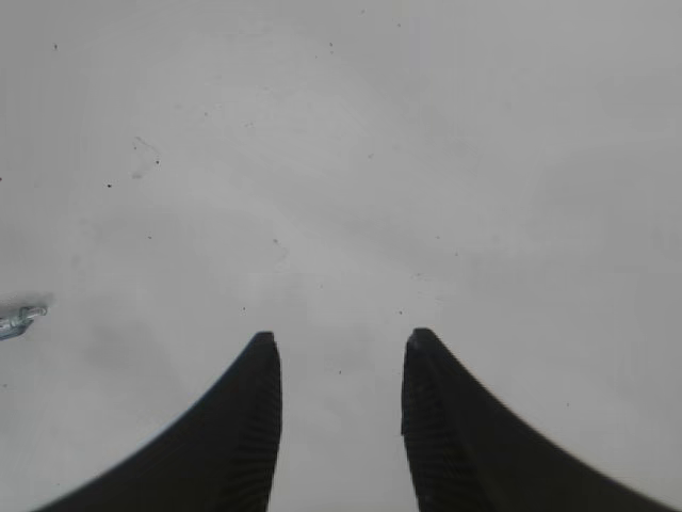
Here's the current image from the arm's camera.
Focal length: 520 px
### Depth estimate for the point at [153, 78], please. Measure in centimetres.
I'd estimate 27.3 centimetres.

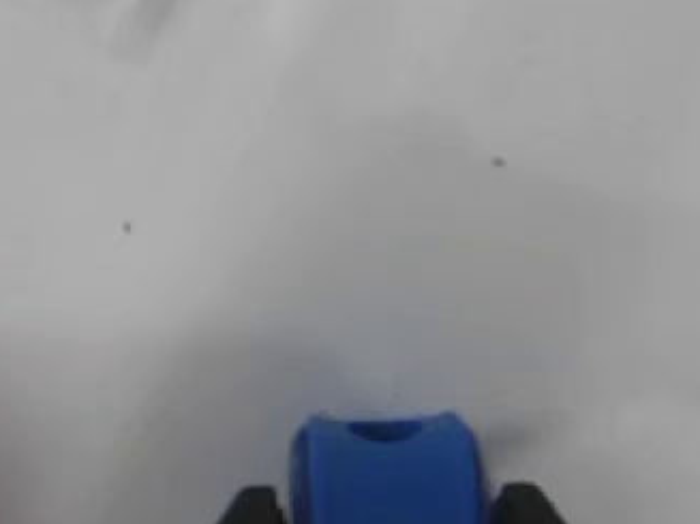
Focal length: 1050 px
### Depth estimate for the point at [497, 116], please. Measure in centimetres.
I'd estimate 12.5 centimetres.

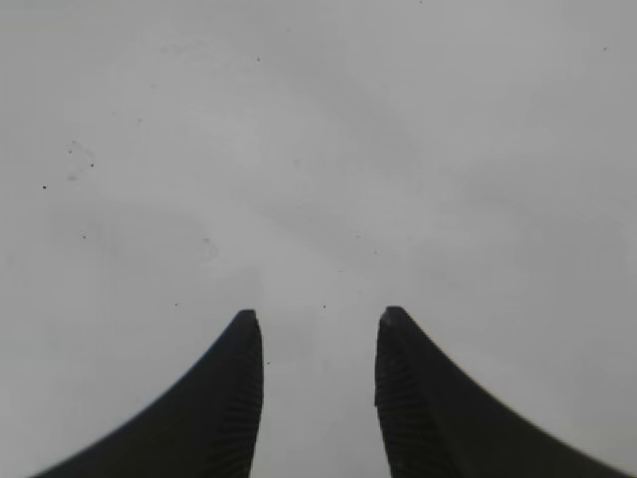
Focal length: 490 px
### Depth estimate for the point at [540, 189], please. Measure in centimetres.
I'd estimate 27.7 centimetres.

